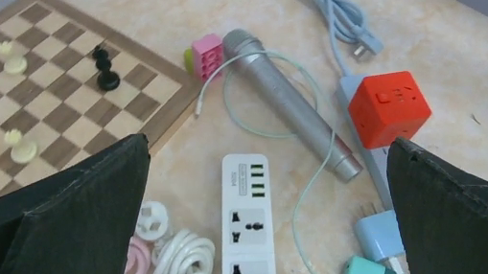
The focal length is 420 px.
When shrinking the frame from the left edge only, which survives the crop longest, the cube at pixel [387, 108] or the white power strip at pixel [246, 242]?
the cube
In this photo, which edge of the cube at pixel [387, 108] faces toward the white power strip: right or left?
left
